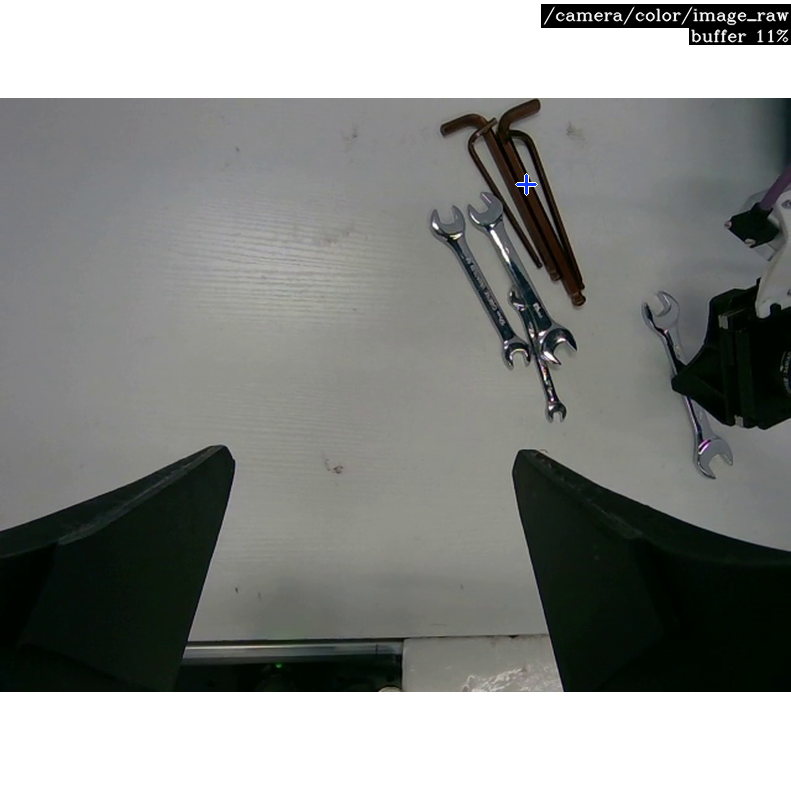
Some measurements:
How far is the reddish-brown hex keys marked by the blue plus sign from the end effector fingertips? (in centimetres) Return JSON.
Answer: {"result_cm": 34.0}
